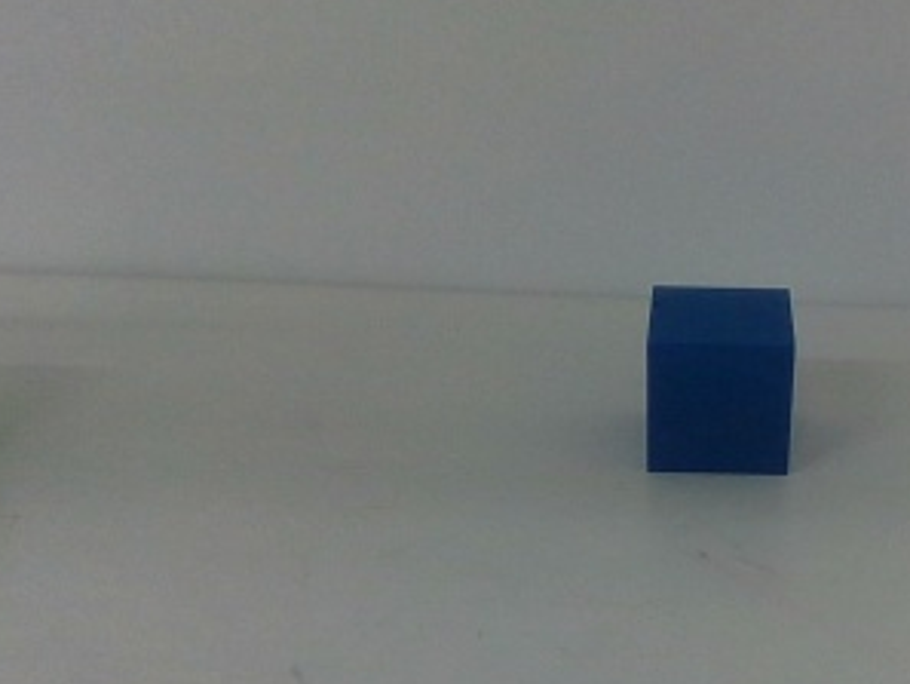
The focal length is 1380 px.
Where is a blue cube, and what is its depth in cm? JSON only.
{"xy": [724, 326], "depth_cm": 47.7}
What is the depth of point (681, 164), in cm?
61.4
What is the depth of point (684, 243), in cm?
63.2
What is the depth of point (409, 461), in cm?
50.3
